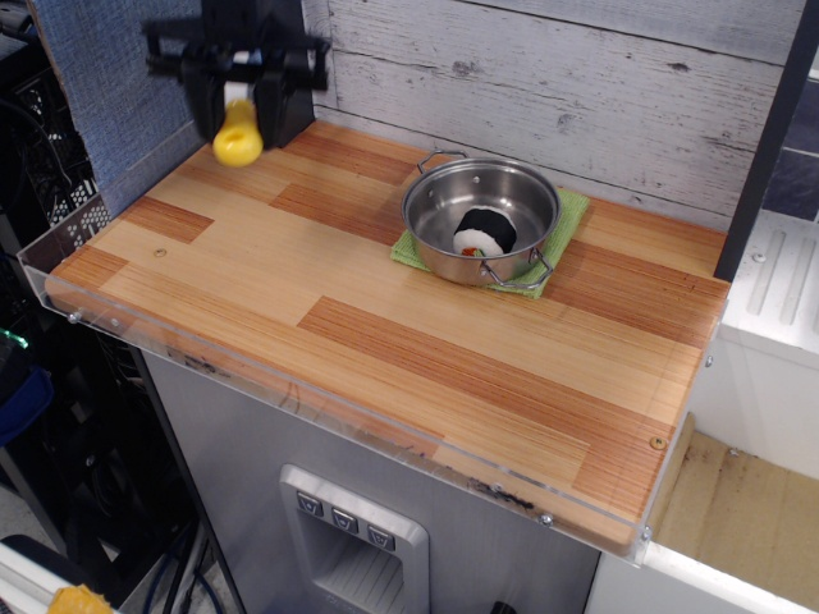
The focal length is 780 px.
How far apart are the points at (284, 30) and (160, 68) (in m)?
0.073
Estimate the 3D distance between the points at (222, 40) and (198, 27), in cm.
2.2
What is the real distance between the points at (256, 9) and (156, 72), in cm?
7.5
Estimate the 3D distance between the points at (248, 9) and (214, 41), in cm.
2.8
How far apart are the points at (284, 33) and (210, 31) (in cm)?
4.1
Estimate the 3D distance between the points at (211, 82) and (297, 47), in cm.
5.7
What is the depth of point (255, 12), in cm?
40.5
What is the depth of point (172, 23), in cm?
42.9
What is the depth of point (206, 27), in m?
0.413
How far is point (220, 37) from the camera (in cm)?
41.5
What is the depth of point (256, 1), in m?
0.402
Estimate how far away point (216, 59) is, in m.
0.440
